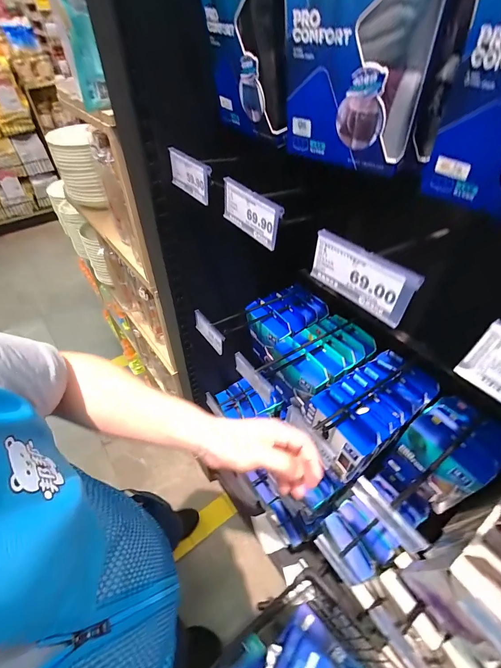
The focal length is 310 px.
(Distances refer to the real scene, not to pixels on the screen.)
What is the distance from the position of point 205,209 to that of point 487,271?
474 millimetres

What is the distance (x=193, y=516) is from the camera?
118.9 cm

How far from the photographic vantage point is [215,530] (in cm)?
116.2

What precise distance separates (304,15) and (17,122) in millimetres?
2467

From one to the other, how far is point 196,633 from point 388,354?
3.589ft

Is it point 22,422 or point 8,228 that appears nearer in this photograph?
point 22,422

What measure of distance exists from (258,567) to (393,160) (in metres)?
1.266

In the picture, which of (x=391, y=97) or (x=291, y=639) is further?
(x=291, y=639)

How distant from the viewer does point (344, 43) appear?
0.291 meters

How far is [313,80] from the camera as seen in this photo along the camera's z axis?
12.78 inches

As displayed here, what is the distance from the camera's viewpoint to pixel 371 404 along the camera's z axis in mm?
561

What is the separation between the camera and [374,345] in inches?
26.25

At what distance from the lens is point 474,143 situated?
0.909ft

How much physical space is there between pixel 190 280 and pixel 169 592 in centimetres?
48.6

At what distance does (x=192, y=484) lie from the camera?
1.273m

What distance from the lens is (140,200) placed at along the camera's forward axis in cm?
59.9

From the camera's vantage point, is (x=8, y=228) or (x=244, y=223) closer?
(x=244, y=223)

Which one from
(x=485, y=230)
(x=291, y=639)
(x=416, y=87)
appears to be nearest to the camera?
(x=416, y=87)

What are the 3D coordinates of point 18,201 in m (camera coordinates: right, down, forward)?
(-1.668, -0.937, 2.235)

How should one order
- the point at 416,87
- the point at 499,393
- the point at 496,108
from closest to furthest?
the point at 499,393 < the point at 496,108 < the point at 416,87

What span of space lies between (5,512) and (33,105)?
2529 millimetres

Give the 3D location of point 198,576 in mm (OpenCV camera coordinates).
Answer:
(-192, 895, 1068)

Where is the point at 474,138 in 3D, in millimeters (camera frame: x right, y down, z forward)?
(185, -160, 276)
